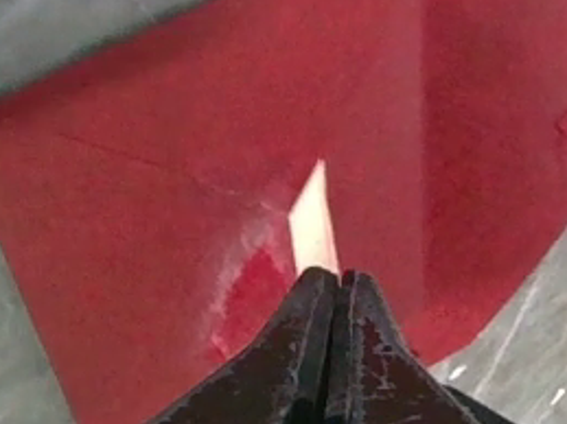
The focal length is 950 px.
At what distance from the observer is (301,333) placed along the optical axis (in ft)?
0.37

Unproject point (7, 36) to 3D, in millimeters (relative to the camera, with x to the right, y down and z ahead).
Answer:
(-44, -29, 156)

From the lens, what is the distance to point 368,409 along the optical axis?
8.9 centimetres

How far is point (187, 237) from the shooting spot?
202 mm

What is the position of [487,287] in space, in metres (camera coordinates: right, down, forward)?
(0.066, 0.024, 0.299)

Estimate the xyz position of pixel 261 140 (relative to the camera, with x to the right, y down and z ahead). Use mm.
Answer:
(-4, -15, 203)

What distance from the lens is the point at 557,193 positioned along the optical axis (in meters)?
0.28

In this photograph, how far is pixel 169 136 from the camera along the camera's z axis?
0.613 feet

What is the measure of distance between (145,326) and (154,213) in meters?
0.03

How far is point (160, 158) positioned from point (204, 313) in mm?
46

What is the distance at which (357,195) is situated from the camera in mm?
239

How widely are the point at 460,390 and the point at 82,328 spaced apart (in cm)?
18.5

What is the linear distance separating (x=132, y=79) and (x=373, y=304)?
0.242 ft

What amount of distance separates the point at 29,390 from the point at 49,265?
3.2 centimetres

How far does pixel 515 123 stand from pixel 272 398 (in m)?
0.18

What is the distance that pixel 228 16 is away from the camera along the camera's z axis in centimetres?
18.1

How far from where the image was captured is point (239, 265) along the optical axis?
0.22 meters

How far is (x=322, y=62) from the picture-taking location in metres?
0.20
